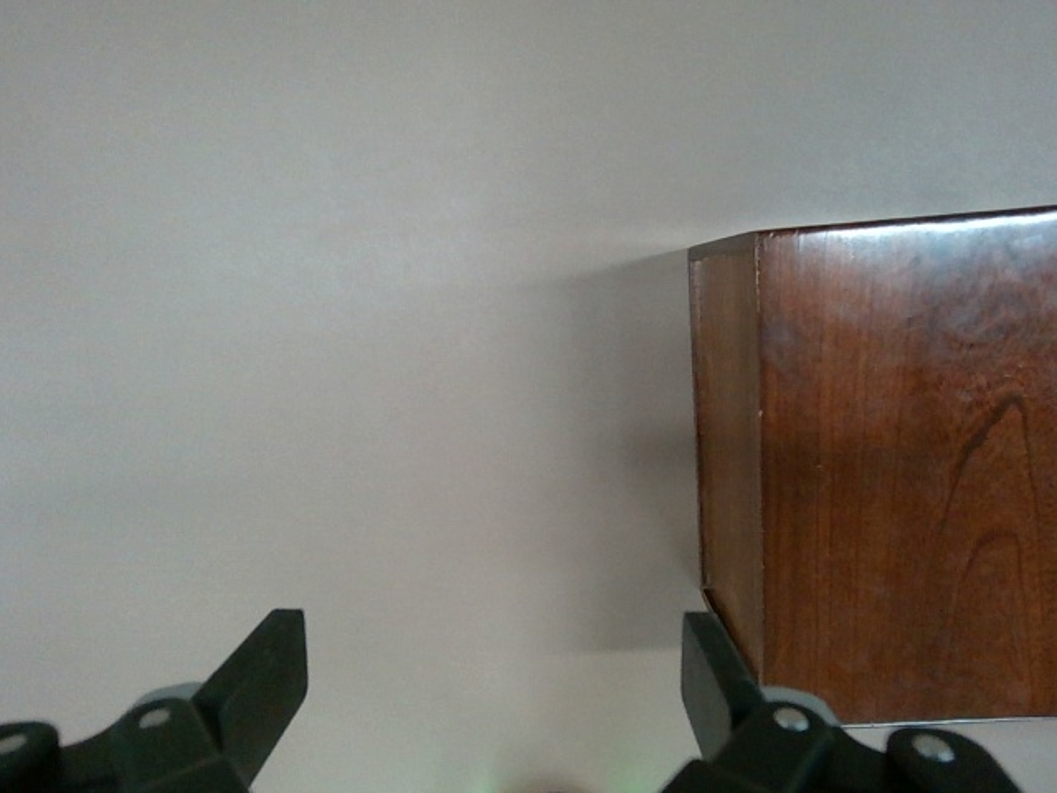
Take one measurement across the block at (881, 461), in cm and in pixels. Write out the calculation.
Physical span ≈ 33.7 cm
Edges: (872, 223), (891, 720)
Apparent span = √((891 - 872)² + (720 - 223)²) = 497 px
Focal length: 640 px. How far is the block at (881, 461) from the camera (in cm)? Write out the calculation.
Depth = focal length × physical span / apparent span = 640 × 33.7 / 497 = 43.4 cm
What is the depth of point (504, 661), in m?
0.68
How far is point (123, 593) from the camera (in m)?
0.69
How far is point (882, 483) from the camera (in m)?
0.41
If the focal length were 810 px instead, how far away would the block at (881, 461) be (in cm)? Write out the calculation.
Depth = focal length × physical span / apparent span = 810 × 33.7 / 497 = 54.9 cm
